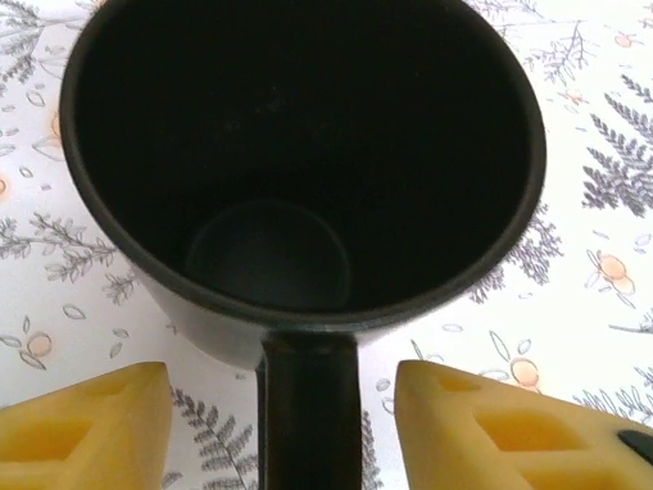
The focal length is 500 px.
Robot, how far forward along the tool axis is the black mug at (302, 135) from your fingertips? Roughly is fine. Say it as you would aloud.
Seven centimetres

